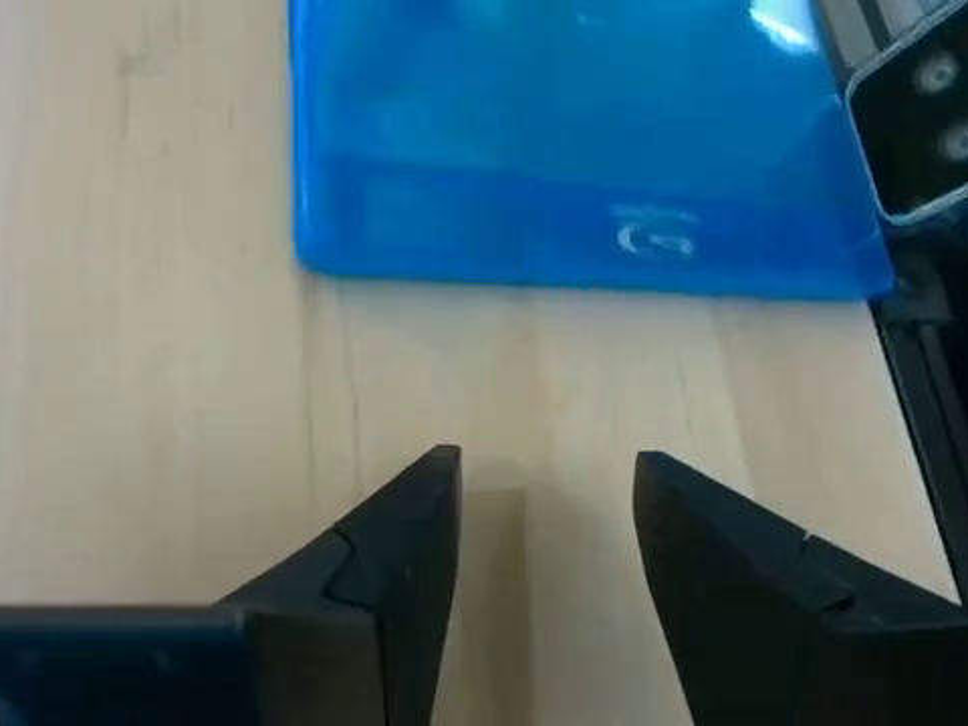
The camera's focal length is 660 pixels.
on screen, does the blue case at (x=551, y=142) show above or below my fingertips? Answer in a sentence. The blue case at (x=551, y=142) appears above the fingertips in the photo.
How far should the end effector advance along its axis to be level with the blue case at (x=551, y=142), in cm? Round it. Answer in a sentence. Moving straight along its axis, the tool tip reaches the level of the blue case after 5 centimeters.
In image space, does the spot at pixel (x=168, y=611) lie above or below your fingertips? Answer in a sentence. The spot at pixel (x=168, y=611) appears below the fingertips in the photo.
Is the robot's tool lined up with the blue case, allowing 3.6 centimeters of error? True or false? false
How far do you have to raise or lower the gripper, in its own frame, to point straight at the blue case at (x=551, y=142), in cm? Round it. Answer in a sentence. In the end effector's frame, the vertical correction needed to align with the blue case at (x=551, y=142) is 5 centimeters up.
